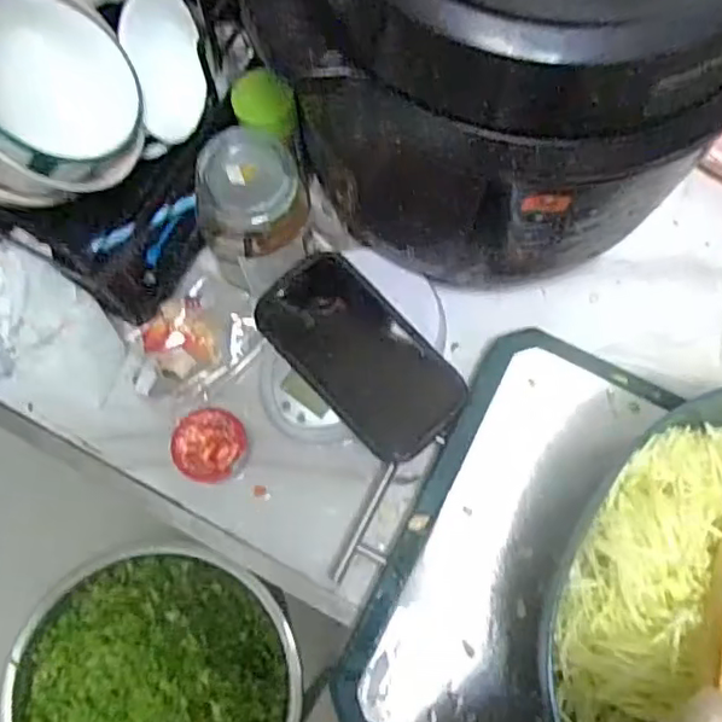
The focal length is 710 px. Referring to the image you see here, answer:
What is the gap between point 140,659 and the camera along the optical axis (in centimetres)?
65.0

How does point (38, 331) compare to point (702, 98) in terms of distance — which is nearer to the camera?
point (702, 98)

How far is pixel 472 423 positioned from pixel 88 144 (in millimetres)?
348

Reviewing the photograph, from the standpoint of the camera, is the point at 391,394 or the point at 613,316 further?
the point at 613,316

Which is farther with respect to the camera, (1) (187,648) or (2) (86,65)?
(1) (187,648)

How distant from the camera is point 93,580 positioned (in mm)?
702

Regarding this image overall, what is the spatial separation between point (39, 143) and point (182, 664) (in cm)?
46.2

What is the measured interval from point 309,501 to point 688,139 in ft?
1.265

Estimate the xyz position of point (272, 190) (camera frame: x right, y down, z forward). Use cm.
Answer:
(-5.7, -11.0, 45.4)

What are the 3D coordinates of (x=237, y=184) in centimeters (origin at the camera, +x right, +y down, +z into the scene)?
(-7.7, -11.0, 44.0)

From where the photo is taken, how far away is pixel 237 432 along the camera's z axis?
0.504m

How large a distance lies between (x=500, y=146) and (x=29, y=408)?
0.390 metres

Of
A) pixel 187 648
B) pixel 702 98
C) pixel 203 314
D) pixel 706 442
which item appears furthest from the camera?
pixel 187 648

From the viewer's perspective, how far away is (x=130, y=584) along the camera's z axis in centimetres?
69.9

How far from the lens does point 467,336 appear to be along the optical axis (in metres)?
0.554

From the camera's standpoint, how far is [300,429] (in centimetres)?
52.9

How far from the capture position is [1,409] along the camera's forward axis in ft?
1.770

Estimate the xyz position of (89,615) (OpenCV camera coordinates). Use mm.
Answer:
(-266, 249, 693)

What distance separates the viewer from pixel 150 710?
2.073ft

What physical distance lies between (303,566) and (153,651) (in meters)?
0.201

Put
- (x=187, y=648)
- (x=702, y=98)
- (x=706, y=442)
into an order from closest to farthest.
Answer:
1. (x=702, y=98)
2. (x=706, y=442)
3. (x=187, y=648)

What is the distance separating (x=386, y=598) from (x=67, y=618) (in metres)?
0.376

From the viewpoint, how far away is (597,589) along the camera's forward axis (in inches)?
16.86
